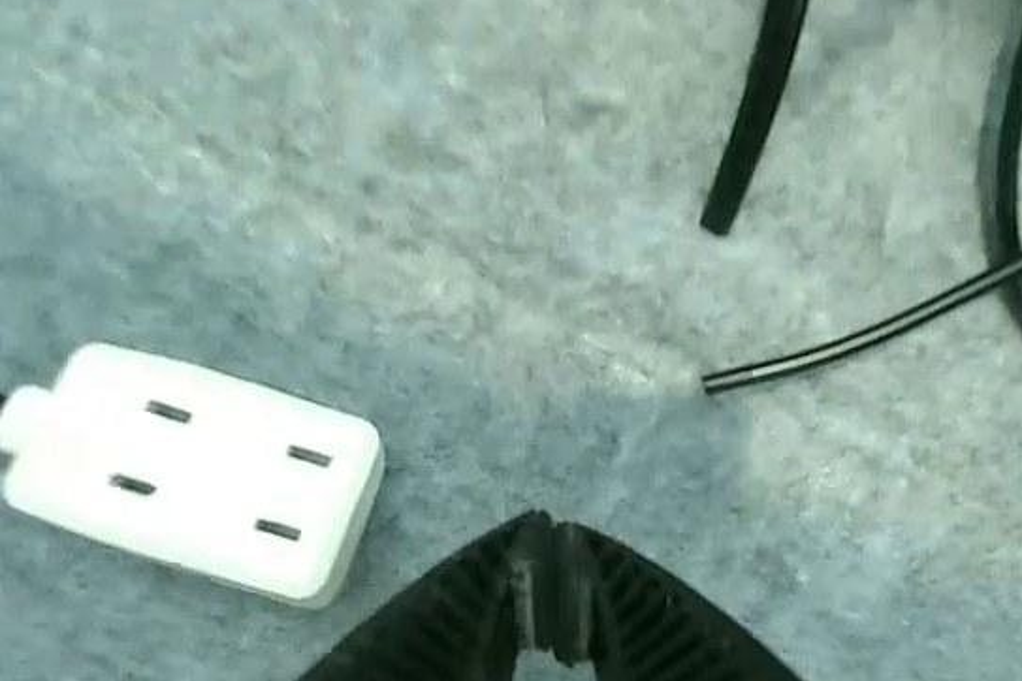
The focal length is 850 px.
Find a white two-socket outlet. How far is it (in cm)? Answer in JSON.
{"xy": [191, 473], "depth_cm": 13.2}
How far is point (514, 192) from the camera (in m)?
0.134
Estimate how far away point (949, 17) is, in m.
0.125
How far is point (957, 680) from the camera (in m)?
0.171
